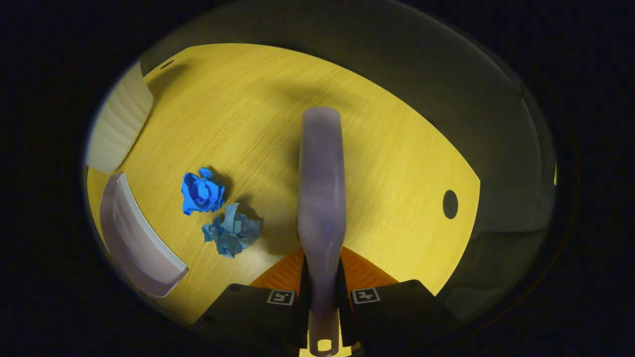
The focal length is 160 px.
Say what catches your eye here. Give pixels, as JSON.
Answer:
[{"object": "dustpan", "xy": [134, 238]}, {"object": "broom", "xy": [322, 188]}]

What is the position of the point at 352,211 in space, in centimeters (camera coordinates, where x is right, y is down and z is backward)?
(4.1, 4.0, -18.4)

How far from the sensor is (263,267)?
151mm

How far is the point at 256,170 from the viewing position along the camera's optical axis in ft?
0.56

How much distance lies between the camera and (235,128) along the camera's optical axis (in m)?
0.17

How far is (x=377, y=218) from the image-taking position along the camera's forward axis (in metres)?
0.19

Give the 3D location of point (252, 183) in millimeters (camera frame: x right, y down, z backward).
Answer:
(-75, 2, -168)

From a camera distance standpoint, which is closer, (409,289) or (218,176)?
(409,289)

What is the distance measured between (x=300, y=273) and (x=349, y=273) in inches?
1.34

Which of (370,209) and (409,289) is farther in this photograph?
(370,209)

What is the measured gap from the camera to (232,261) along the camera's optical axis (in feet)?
0.48

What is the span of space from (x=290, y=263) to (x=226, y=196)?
0.11m

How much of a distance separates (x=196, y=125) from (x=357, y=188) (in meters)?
0.25

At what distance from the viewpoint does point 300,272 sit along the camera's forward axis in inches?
3.73

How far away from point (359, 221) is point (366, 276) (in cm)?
10.1

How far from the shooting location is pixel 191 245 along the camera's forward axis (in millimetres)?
137

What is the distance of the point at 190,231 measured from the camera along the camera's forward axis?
5.54 inches
